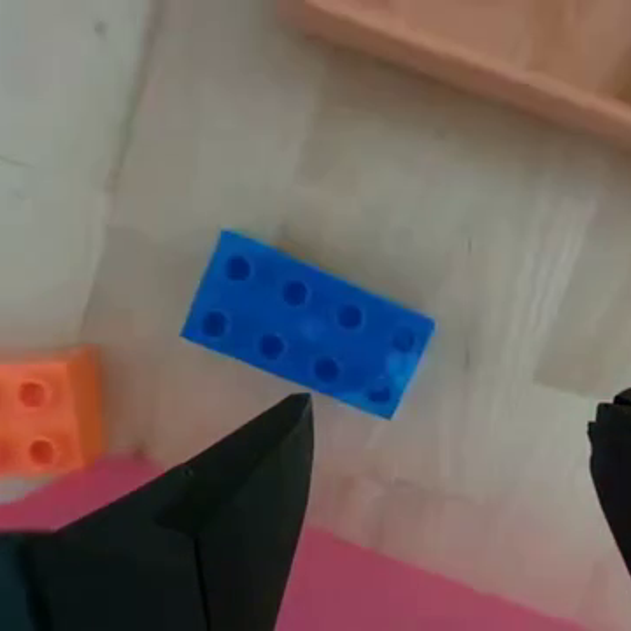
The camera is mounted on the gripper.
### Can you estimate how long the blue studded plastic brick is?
2.4 inches

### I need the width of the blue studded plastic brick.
1.2 inches

